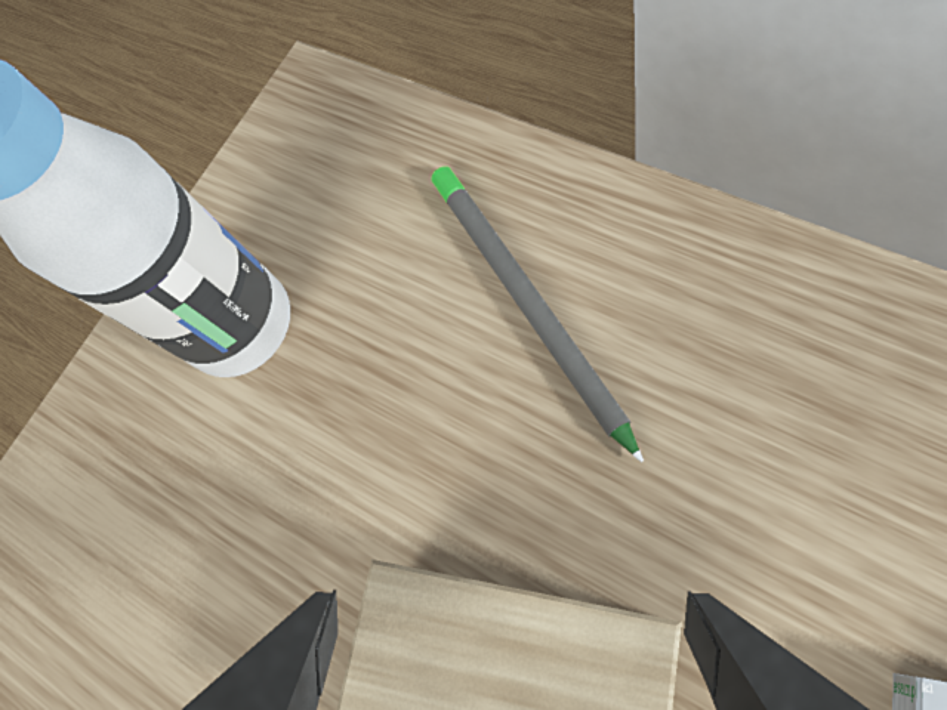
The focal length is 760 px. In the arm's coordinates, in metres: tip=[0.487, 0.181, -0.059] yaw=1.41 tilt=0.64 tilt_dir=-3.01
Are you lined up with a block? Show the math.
Block: at (500, 648)
Where the gripper would land if lowered straight down: (533, 615)
Gap right in the picture: about -0.009 m
Gap up in the picture: about -0.009 m
Picture right, in the arm's axes = (cos(yaw), sin(yaw)) = (cos(1.41), sin(1.41)) = (0.160, 0.987)
Picture up, in the arm's axes = (-sin(yaw), cos(yaw)) = (-0.987, 0.160)
Move = gap right * picture right + gap up * picture up = -0.009 * (0.160, 0.987) + (-0.009) * (-0.987, 0.160) = (0.007, -0.010) m
Goal = tip + move = (0.487, 0.181) + (0.007, -0.010) = (0.494, 0.171) m
Length of the move = sqrt(0.007^2 + (-0.010)^2) = 0.012 m
Lined up (within 0.02 m)? 0.012 < 0.02, so yes
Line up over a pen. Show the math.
Pen: at (537, 312)
Where the gripper would land if lowered straight down: (533, 615)
Gap right in the picture: about 0.000 m
Gap up in the picture: about 0.094 m
Picture right, in the arm's axes = (cos(yaw), sin(yaw)) = (cos(1.41), sin(1.41)) = (0.160, 0.987)
Picture up, in the arm's axes = (-sin(yaw), cos(yaw)) = (-0.987, 0.160)
Move = gap right * picture right + gap up * picture up = 0.000 * (0.160, 0.987) + 0.094 * (-0.987, 0.160) = (-0.093, 0.015) m
Goal = tip + move = (0.487, 0.181) + (-0.093, 0.015) = (0.394, 0.196) m
Length of the move = sqrt((-0.093)^2 + 0.015^2) = 0.094 m
Already lined up (within 0.02 m)? 0.094 >= 0.02, so no
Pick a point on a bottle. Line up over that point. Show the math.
Bottle: at (129, 238)
Where the gripper would land if lowered straight down: (533, 615)
Gap right in the picture: about -0.097 m
Gap up in the picture: about 0.092 m
Picture right, in the arm's axes = (cos(yaw), sin(yaw)) = (cos(1.41), sin(1.41)) = (0.160, 0.987)
Picture up, in the arm's axes = (-sin(yaw), cos(yaw)) = (-0.987, 0.160)
Move = gap right * picture right + gap up * picture up = -0.097 * (0.160, 0.987) + 0.092 * (-0.987, 0.160) = (-0.106, -0.081) m
Goal = tip + move = (0.487, 0.181) + (-0.106, -0.081) = (0.381, 0.100) m
Length of the move = sqrt((-0.106)^2 + (-0.081)^2) = 0.133 m
Already lined up (within 0.02 m)? 0.133 >= 0.02, so no
